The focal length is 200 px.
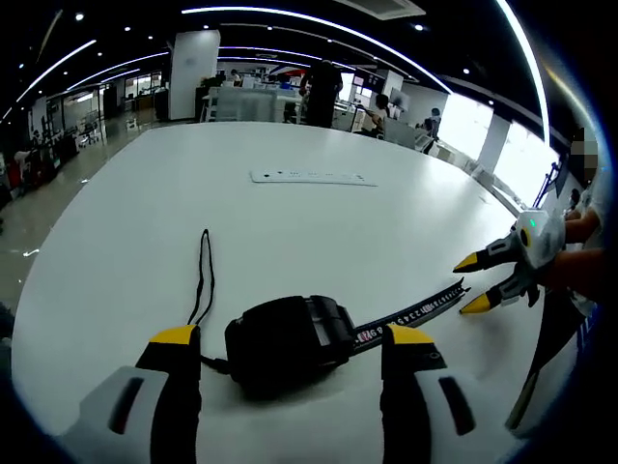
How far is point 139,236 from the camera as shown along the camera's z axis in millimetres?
216

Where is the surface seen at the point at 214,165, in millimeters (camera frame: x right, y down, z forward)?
(-183, -150, 399)

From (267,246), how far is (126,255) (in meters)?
0.189

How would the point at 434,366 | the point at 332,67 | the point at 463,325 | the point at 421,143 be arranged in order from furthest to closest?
the point at 421,143, the point at 332,67, the point at 463,325, the point at 434,366

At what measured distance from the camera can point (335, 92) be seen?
92.67 inches

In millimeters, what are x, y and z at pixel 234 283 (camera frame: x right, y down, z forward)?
(-68, 50, 200)

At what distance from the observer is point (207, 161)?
0.411 metres

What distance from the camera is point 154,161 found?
0.387 meters

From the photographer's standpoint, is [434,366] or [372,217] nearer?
[434,366]

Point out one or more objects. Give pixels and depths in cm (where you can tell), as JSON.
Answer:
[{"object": "black cord", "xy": [204, 275]}, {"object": "black case", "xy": [288, 328], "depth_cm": 9.6}]

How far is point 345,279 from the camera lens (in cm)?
23.0

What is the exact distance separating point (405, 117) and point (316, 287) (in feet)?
21.342

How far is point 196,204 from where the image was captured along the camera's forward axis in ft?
0.946

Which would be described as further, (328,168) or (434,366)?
(328,168)

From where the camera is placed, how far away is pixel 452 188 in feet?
2.244

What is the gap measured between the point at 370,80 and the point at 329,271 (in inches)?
156.20

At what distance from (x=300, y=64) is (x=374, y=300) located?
7158 millimetres

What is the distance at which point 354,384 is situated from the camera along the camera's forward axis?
0.139m
